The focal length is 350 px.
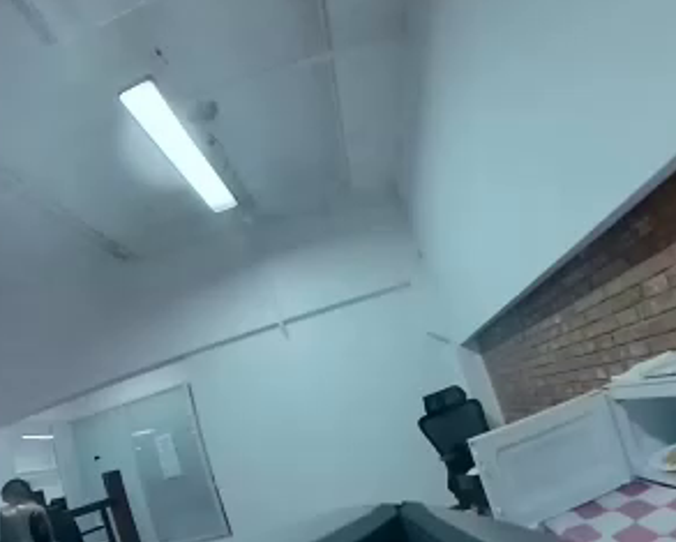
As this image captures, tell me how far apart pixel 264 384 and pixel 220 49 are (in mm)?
2551

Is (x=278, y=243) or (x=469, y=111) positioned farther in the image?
(x=278, y=243)

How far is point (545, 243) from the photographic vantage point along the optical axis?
3.776 feet

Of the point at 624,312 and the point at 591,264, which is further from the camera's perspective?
the point at 591,264

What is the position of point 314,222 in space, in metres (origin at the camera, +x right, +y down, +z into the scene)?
(-0.233, -0.484, 3.561)

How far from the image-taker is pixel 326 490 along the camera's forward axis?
2.65 m

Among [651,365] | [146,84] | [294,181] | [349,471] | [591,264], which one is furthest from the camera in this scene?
[294,181]

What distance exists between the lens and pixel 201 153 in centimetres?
214.4

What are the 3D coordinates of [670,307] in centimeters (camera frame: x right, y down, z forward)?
(94.9, 6.9, 72.7)

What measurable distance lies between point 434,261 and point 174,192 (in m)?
2.30

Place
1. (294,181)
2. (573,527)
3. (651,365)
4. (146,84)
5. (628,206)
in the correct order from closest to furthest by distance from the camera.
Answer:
(573,527) < (651,365) < (628,206) < (146,84) < (294,181)

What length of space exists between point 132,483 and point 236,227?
2.80 metres

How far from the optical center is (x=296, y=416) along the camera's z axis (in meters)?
2.92

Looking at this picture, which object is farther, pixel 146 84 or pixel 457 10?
pixel 146 84

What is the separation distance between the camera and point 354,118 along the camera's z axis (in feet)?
8.41

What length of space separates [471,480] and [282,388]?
1846mm

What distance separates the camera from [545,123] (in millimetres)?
974

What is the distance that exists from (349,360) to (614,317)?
231.0cm

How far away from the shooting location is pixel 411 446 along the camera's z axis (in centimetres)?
265.9

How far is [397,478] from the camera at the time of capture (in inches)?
101.51

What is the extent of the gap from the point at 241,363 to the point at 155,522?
185.3 cm

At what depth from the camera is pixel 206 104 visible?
1998 mm

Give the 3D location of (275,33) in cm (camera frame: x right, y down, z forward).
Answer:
(-38.5, -133.1, 185.8)
